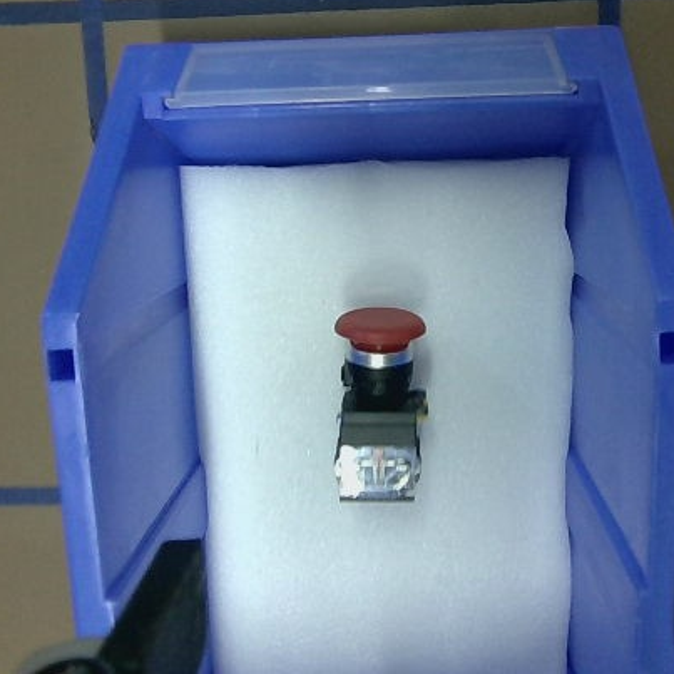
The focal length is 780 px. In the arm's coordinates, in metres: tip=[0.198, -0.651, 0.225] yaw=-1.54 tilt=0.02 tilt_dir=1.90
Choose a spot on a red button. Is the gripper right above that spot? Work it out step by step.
Red button: pixel (377, 330)
Going straight down, the gripper lands at: (427, 351)
Gap right in the picture ~ -0.020 m
Gap up in the picture ~ 0.017 m
Picture right, in the arm's axes = (cos(yaw), sin(yaw)) = (cos(-1.54), sin(-1.54)) = (0.031, -1.000)
Picture up, in the arm's axes = (-sin(yaw), cos(yaw)) = (1.000, 0.031)
Move = gap right * picture right + gap up * picture up = -0.020 * (0.031, -1.000) + 0.017 * (1.000, 0.031) = (0.016, 0.021) m
Target = tip + move = (0.198, -0.651) + (0.016, 0.021) = (0.214, -0.630) m
Length of the move = sqrt(0.016**2 + 0.021**2) = 0.026 m
Lined up (within 0.02 m)? 0.026 >= 0.02, so no
